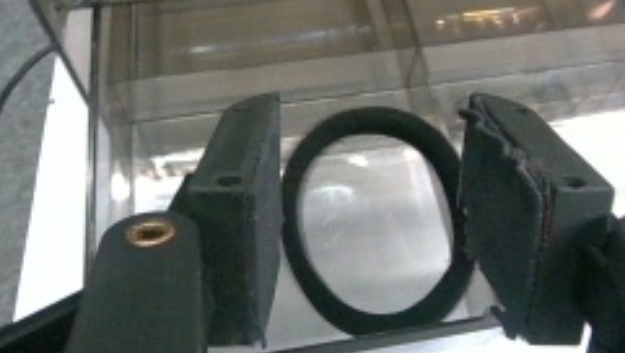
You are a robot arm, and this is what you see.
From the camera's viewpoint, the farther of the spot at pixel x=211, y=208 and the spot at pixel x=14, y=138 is the spot at pixel x=14, y=138.
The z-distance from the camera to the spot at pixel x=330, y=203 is 18.0 centimetres.
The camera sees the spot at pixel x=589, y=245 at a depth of 7.6 centimetres.
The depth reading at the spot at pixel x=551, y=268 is 7.8 centimetres.
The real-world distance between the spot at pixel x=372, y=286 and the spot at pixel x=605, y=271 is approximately 9.8 centimetres.
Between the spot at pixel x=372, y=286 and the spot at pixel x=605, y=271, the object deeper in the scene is the spot at pixel x=372, y=286.
